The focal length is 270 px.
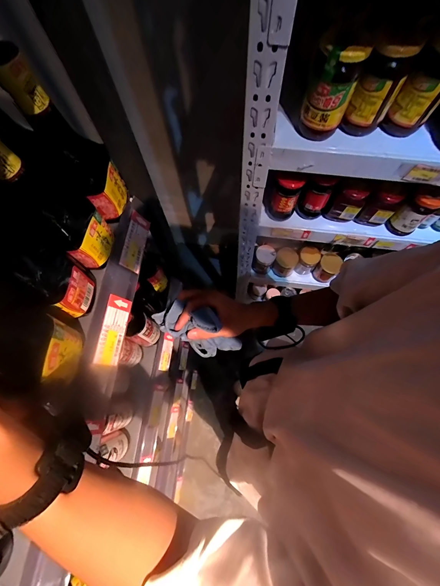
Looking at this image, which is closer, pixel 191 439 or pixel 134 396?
pixel 134 396

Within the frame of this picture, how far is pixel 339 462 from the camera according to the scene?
23.9 centimetres

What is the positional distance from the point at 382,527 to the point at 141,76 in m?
1.014

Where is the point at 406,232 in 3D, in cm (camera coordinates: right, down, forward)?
(44.4, -14.4, 63.7)

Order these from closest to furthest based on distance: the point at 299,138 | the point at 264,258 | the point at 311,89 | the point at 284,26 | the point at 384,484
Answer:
1. the point at 384,484
2. the point at 284,26
3. the point at 311,89
4. the point at 299,138
5. the point at 264,258

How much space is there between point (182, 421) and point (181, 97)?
4.147 feet

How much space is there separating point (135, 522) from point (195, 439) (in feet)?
4.147

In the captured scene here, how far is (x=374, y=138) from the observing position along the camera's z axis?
44.1 centimetres

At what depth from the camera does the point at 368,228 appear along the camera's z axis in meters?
0.665

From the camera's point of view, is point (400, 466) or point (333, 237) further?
point (333, 237)

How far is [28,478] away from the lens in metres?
0.169

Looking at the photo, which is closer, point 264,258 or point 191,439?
point 264,258

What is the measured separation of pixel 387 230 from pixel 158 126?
0.769 meters

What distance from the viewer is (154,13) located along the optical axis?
621mm

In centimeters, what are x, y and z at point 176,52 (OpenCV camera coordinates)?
(-11.1, -62.0, 68.8)

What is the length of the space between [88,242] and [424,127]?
0.555 metres

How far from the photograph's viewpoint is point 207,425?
4.434ft

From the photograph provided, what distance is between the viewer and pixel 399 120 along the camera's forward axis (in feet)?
1.388

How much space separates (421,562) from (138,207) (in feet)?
1.594

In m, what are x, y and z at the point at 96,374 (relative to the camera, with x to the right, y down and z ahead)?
(-0.161, 0.106, 0.349)

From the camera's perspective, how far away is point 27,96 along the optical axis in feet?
0.795

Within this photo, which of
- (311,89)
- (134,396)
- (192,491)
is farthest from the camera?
(192,491)

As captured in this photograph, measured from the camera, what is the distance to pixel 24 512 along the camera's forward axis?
0.552 ft
